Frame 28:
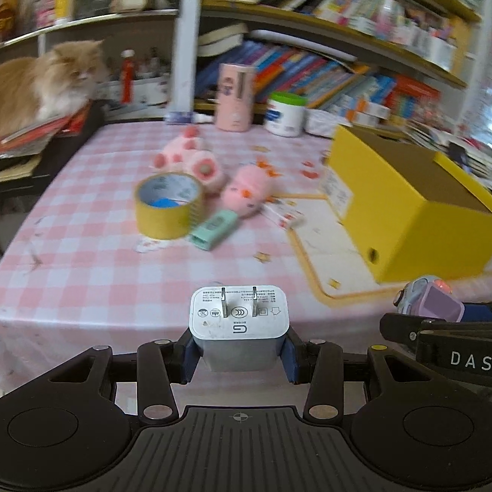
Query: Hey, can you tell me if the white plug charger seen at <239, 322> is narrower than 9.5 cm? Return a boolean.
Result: True
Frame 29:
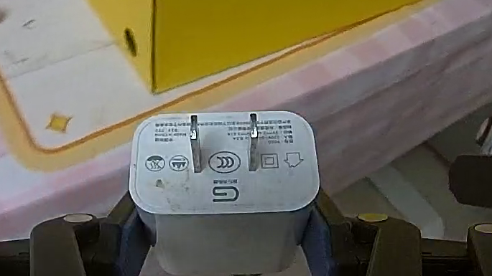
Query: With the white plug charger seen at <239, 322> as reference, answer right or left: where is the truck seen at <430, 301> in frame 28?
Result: Right.
